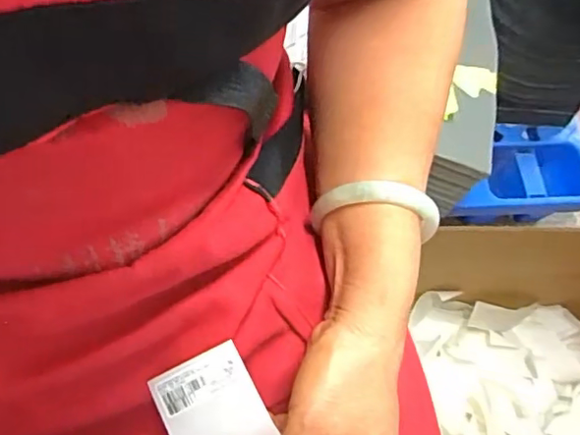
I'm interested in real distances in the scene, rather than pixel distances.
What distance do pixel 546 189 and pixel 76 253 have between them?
1.094 metres

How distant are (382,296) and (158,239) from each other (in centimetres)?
11.9

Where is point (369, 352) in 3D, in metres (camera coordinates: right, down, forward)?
(0.037, 0.068, 0.284)

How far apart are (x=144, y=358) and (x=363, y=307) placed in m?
0.116

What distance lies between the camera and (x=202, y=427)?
274mm

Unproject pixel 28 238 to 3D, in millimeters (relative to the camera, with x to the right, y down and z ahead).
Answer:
(-106, 8, 210)

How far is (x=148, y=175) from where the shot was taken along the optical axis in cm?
23.7

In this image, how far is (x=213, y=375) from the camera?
0.915 feet

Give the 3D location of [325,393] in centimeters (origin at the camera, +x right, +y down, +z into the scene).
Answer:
(1.5, 8.6, 27.0)

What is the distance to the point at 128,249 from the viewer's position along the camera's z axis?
0.243 meters

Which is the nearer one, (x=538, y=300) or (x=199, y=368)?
(x=199, y=368)

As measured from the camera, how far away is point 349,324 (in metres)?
0.289

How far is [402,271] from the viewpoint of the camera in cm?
30.4

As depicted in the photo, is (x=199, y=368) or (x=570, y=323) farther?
(x=570, y=323)

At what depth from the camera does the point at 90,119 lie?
19.5 cm

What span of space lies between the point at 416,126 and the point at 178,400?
0.654 feet

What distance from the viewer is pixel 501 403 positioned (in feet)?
3.337

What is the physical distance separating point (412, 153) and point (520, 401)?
833mm

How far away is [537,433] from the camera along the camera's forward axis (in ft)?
3.249
